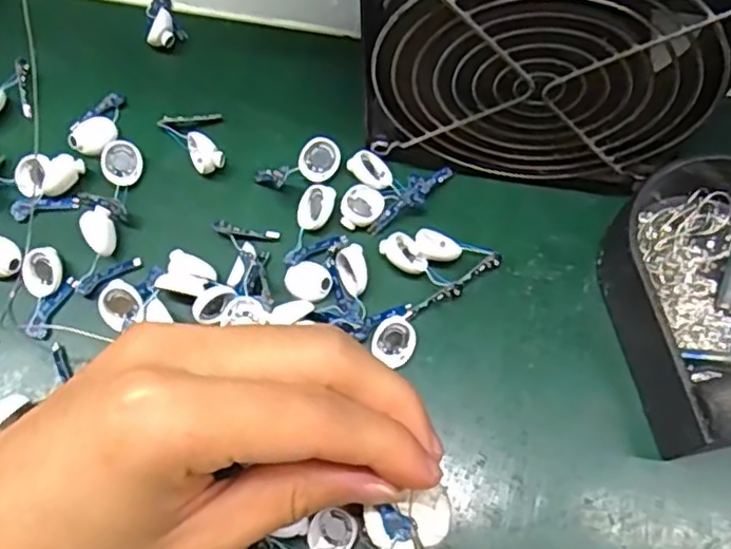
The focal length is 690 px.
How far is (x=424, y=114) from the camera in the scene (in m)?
0.254

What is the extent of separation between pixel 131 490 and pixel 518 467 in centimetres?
13.7

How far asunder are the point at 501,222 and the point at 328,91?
10.0cm

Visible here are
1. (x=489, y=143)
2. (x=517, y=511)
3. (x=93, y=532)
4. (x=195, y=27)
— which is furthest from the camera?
(x=195, y=27)

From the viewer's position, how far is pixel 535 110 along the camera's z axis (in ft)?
0.789

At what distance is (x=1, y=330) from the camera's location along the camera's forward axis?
0.263 metres

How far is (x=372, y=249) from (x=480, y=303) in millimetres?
46

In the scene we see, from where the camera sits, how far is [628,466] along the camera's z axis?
0.244 meters

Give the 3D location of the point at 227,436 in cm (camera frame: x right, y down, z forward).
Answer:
(-3.3, 3.9, 16.4)

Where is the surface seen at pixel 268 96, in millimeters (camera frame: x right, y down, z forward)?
(-43, -79, 307)

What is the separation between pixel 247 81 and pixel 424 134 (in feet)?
0.311

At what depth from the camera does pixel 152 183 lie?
0.933 feet

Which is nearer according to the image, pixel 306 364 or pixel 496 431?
pixel 306 364

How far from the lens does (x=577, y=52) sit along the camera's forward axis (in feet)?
0.699

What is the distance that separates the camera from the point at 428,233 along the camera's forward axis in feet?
0.879

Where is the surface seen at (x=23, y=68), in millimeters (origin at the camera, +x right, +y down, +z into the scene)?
(-148, -89, 297)

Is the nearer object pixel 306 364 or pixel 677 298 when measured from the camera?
pixel 306 364

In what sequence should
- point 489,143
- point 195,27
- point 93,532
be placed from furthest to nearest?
point 195,27 → point 489,143 → point 93,532

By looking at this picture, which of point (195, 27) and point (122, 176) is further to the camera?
point (195, 27)

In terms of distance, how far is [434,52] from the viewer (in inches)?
8.72

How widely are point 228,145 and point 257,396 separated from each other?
0.496 feet

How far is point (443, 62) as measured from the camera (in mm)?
226

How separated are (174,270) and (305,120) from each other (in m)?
0.093
